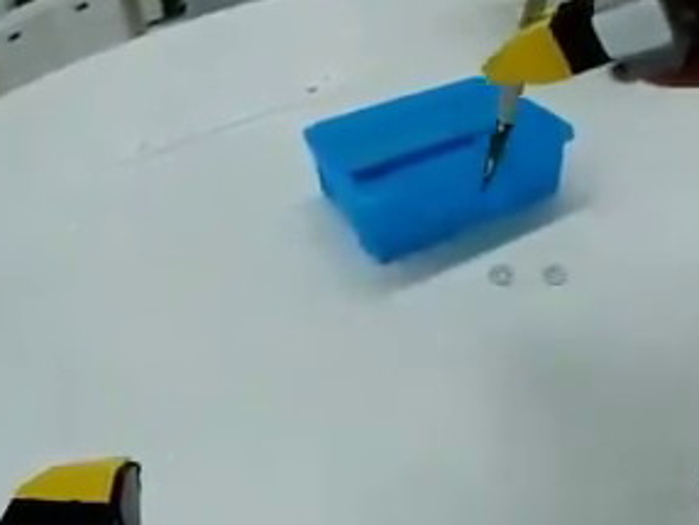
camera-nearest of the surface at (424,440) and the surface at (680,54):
the surface at (680,54)
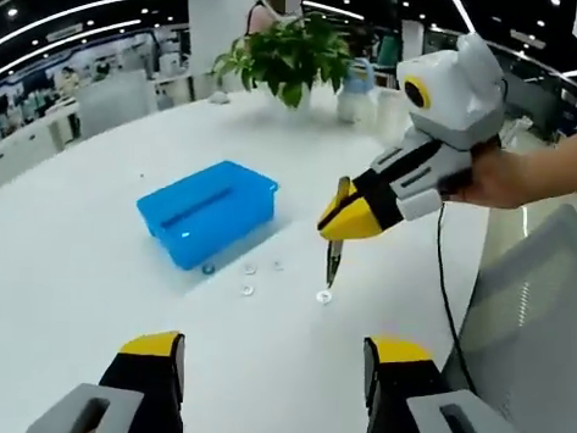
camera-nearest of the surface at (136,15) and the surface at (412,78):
the surface at (412,78)
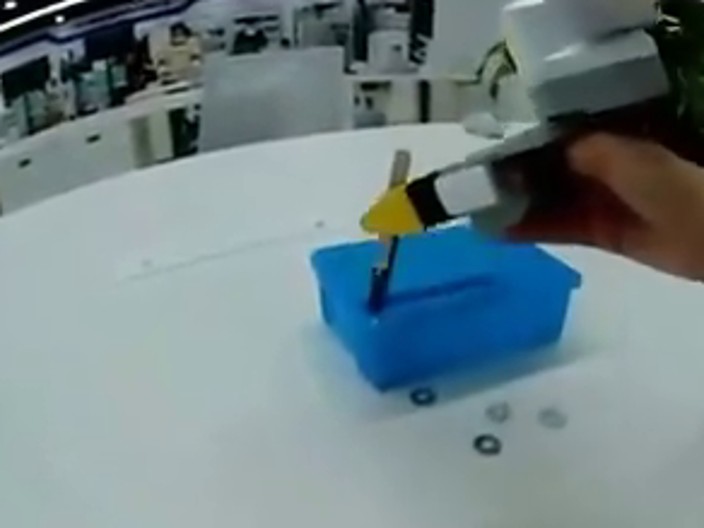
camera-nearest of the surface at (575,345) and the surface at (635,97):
the surface at (635,97)
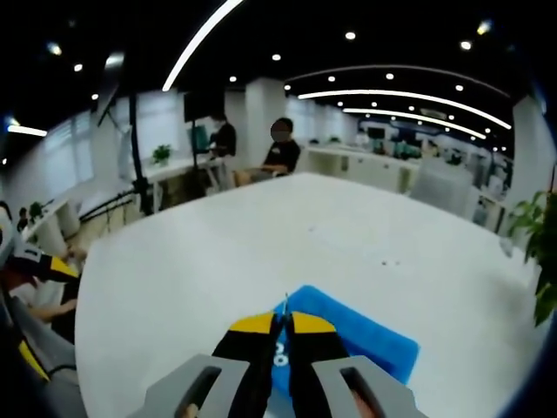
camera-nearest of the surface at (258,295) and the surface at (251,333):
the surface at (251,333)
